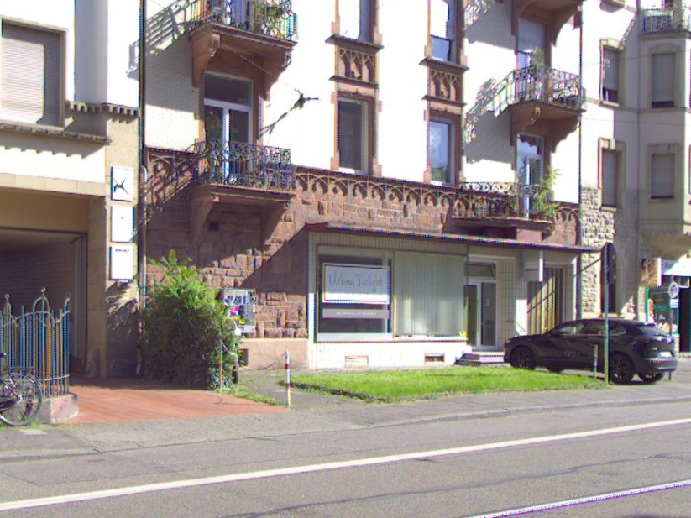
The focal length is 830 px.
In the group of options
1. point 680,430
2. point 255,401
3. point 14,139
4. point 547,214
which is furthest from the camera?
point 547,214

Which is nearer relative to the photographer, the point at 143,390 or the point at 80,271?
the point at 143,390

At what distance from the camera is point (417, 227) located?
23071mm

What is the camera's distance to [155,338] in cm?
1712

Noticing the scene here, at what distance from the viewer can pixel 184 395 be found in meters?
13.9

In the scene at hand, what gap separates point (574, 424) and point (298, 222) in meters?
10.6

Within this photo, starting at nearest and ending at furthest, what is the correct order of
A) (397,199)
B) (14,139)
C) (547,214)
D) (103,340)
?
(14,139), (103,340), (397,199), (547,214)

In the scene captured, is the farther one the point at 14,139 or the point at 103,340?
the point at 103,340

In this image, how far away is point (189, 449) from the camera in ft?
30.0

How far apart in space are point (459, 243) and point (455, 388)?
9.70 m

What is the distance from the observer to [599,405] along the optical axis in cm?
1565

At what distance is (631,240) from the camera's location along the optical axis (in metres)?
31.4

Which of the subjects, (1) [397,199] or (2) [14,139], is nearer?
(2) [14,139]

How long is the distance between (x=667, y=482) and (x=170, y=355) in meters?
11.1

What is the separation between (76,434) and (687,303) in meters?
28.7

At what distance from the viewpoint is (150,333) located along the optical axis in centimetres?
1750

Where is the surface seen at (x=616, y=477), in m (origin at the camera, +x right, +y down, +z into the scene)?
(2.53, 2.00, 8.22)

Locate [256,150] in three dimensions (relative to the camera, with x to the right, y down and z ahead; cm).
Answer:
(-226, -260, 2071)

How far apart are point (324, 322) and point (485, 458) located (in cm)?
1688

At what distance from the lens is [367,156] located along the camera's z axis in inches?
917

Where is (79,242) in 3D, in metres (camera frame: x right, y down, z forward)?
(-6.08, -0.40, 18.32)

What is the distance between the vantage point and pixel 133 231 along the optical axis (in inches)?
723

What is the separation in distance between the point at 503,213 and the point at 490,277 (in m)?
2.66
